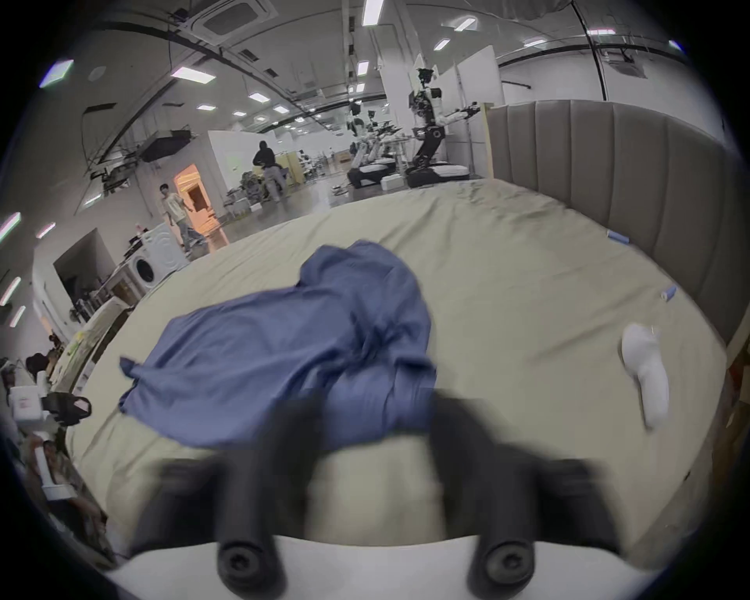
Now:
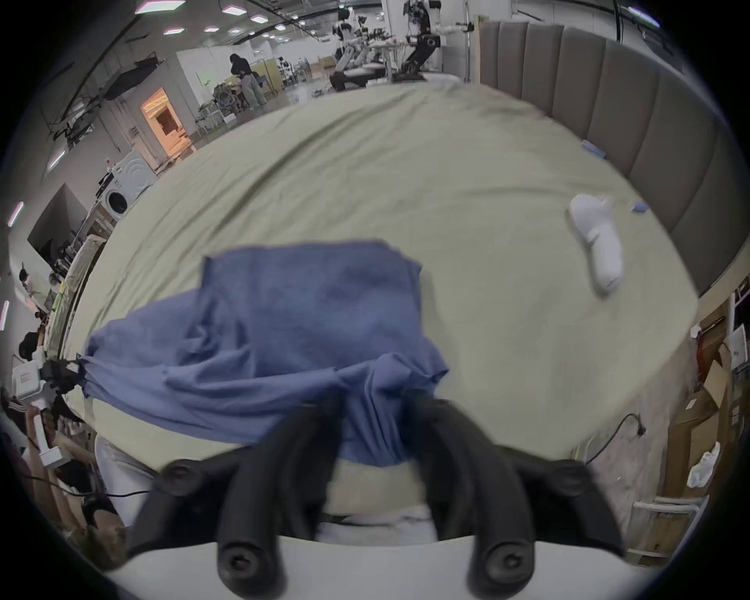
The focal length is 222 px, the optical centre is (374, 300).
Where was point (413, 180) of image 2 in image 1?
[468, 349]
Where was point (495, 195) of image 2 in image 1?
[553, 355]
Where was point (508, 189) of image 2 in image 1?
[564, 342]
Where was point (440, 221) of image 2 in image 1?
[502, 411]
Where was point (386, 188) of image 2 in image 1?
[440, 363]
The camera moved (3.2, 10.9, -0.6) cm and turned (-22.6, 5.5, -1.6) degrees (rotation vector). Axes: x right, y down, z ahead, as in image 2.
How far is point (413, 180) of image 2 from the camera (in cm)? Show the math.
Same point in image 1: (468, 349)
Lens distortion: too large to triangulate
Depth by eye ≈ 24.3 cm
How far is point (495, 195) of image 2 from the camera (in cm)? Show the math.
Same point in image 1: (553, 355)
Lens distortion: too large to triangulate
Depth by eye ≈ 21.7 cm
